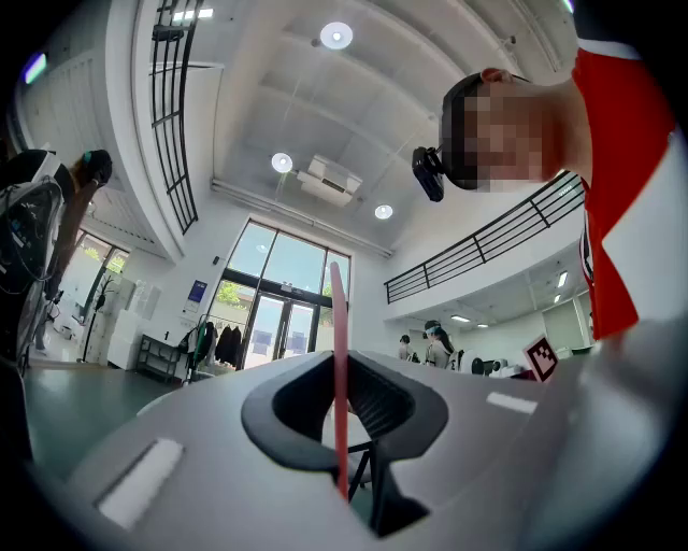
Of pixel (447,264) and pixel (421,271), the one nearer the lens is pixel (447,264).
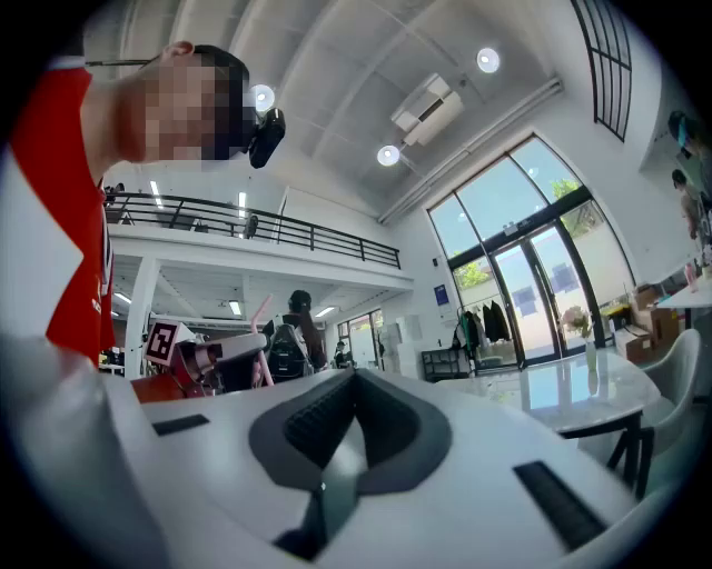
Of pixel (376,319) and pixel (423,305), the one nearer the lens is pixel (423,305).
